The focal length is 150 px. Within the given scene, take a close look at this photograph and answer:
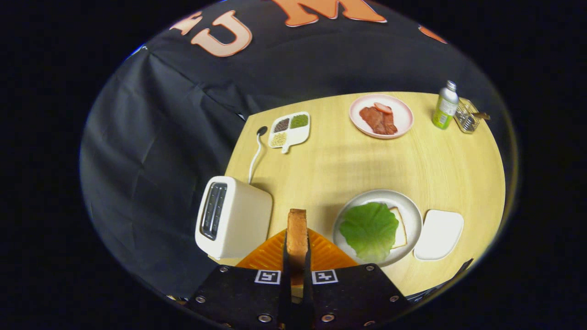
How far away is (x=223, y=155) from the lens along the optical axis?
0.929 metres

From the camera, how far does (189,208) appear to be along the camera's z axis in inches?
27.21

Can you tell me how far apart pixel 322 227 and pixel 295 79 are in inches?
27.39

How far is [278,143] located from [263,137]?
11.5 cm

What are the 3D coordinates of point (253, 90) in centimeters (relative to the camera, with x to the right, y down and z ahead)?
(-25.6, -54.0, 72.7)

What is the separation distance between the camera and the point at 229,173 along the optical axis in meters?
0.574

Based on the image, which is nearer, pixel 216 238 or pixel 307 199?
pixel 216 238

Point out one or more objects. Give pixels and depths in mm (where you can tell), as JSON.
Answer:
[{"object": "grey plate", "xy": [413, 216], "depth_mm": 240}, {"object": "wire basket", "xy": [467, 117]}, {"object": "orange ribbed mat", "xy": [275, 254], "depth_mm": 94}, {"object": "green leaf", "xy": [370, 229], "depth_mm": 265}, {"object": "wooden table", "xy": [366, 160], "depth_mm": 362}, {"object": "white tray", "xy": [439, 234]}]

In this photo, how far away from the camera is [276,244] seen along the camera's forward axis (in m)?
0.109

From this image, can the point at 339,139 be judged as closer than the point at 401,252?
No

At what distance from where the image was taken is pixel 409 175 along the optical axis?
29.2 cm

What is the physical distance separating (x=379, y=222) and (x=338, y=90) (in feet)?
2.053

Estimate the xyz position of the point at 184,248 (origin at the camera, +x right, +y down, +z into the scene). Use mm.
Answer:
(-677, 529, 577)

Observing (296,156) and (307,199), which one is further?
(296,156)

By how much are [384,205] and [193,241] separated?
99.0 cm

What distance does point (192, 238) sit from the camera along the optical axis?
2.141ft

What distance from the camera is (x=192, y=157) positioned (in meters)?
0.769

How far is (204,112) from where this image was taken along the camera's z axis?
0.736 m
